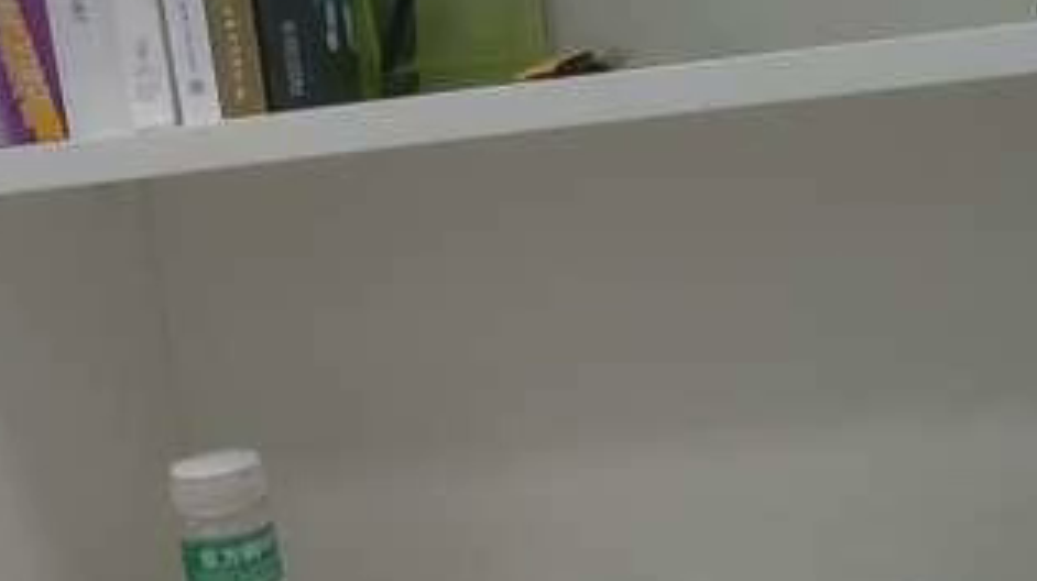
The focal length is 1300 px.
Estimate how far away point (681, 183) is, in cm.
72.3
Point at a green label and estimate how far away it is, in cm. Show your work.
Pixel: (236, 566)
Edges: (185, 574), (279, 558)
Size in the image = √((279 - 185)² + (574 - 558)²) = 95 px
Real size ≈ 4.0 cm
Distance = focal length × real size / size in the image = 1300 × 4.0 / 95 = 54.7 cm
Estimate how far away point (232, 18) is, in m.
0.54
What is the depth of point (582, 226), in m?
0.73
